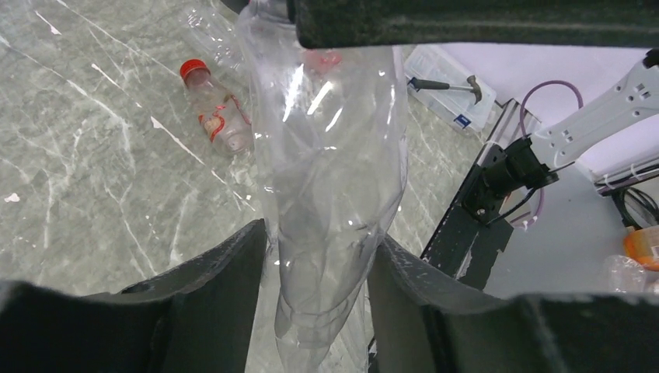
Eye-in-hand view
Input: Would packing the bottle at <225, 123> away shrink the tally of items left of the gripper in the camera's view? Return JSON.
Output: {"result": "yes"}
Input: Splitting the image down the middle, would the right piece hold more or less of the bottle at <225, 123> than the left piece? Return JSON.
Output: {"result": "less"}
